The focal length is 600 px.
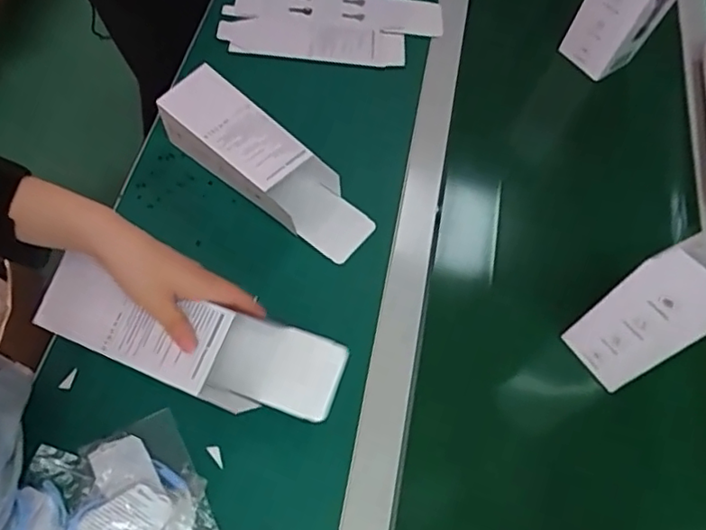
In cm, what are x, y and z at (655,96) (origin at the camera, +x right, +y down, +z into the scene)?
(40.1, -22.4, 83.6)

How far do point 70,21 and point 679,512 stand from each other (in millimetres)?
1925

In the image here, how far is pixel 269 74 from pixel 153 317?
1.344 feet

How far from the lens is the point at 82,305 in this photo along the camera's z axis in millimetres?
477

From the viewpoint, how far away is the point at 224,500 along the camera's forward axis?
54.7 centimetres

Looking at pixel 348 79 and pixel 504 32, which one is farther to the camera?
pixel 504 32

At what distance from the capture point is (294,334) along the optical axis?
524 millimetres

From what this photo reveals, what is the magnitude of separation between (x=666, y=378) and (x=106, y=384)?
0.58 m

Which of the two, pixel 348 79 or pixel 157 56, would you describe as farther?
pixel 157 56

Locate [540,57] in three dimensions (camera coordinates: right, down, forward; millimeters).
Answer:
(271, -302, 902)

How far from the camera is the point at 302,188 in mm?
655

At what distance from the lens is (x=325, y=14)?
0.80m

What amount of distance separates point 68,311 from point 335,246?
0.27 metres

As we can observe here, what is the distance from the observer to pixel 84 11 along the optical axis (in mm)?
1741

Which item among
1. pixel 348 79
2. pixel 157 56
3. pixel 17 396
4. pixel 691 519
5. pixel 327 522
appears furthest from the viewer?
pixel 157 56

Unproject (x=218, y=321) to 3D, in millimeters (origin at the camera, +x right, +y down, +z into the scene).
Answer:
(-107, 45, 470)

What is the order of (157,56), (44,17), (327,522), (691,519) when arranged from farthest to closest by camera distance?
(44,17) > (157,56) > (691,519) > (327,522)

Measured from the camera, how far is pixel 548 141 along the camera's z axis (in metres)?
0.98

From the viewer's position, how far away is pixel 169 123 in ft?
2.03

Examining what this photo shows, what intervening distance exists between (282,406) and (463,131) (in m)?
0.71

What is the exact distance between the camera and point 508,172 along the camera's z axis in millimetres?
1059

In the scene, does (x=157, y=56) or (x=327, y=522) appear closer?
(x=327, y=522)

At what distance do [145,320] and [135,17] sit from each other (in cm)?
57.1
